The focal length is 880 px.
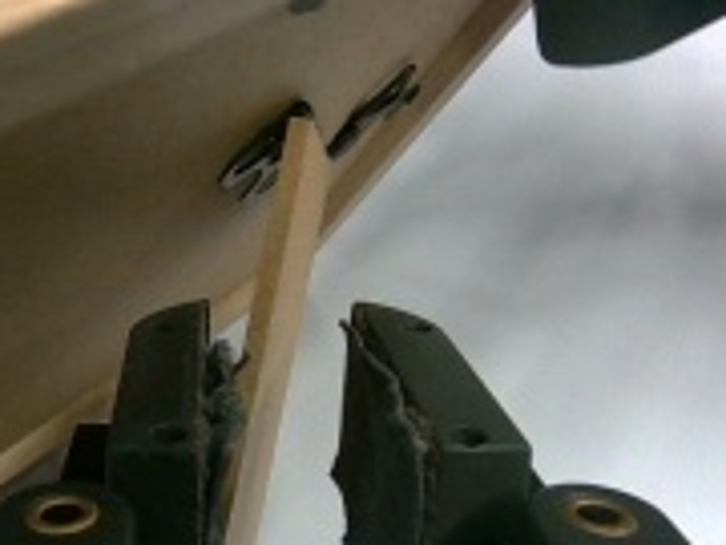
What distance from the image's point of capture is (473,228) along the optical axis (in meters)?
0.23

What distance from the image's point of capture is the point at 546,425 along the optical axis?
7.51 inches

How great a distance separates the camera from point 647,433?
0.20 metres

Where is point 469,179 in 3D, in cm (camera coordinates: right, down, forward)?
(2.7, -2.4, 24.3)

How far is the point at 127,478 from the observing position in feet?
0.23

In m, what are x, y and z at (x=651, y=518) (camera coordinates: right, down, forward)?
(0.023, 0.020, 0.075)

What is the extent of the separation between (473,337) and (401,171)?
0.180 ft

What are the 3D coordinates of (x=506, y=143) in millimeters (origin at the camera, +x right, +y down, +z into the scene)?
(38, -35, 259)

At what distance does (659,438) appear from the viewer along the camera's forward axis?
198 mm

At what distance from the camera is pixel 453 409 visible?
82 millimetres

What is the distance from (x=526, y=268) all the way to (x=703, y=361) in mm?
45

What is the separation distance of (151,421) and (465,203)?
16.7 cm

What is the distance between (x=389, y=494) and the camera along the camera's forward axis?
81 millimetres

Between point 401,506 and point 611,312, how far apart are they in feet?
0.51

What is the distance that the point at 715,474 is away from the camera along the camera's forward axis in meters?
0.20

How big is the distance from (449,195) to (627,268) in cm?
4.7

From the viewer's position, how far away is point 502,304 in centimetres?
21.3
